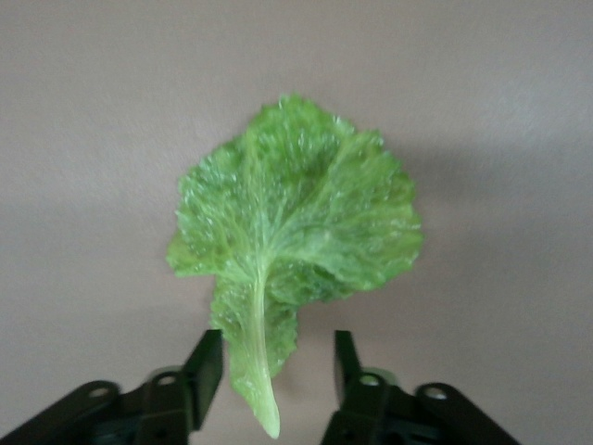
Which lies at the greater depth: the spot at pixel <451, 424> or the spot at pixel <564, 83>? Answer: The spot at pixel <564, 83>
The stem at <258, 371> — depth (centimetres)? Answer: 19.3 centimeters
How far does the camera sit from the spot at pixel <223, 164> (centimetres)? Answer: 19.6 centimeters
From where this photo was taken, how far away is the spot at pixel <566, 213> (centimetres)? Answer: 20.0 centimeters
What's the z-distance of the spot at pixel <178, 380> from the camera (centimetres)? Answer: 11.8 centimeters
Quick one: depth of the spot at pixel <497, 49> (centimetres)? Answer: 18.7 centimeters
How far apart are the stem at <258, 371> and the spot at pixel <497, 49> in real space, point to point (centimetres)? Answer: 21.3 centimeters
Let me know the depth of the spot at pixel <80, 93>. Measure in centimetres. Answer: 19.3 centimeters
